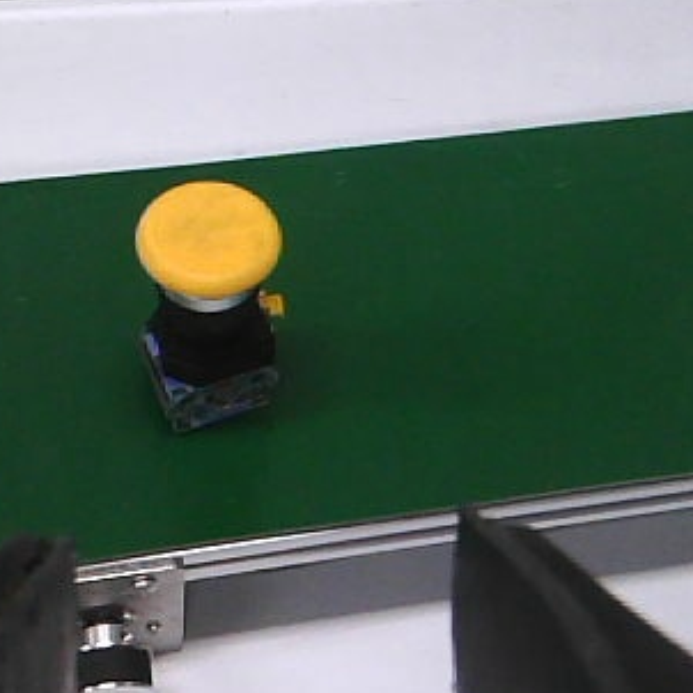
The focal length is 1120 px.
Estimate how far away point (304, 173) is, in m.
0.406
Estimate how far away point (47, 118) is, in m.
0.511
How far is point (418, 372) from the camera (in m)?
0.360
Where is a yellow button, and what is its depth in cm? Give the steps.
Position in the image: (205, 232)
Edge pixels: (136, 239), (281, 239)
Apparent size = 281 - 136 = 145 px
Actual size ≈ 3.7 cm
Depth = focal length × actual size / apparent size = 1120 × 3.7 / 145 = 28.6 cm
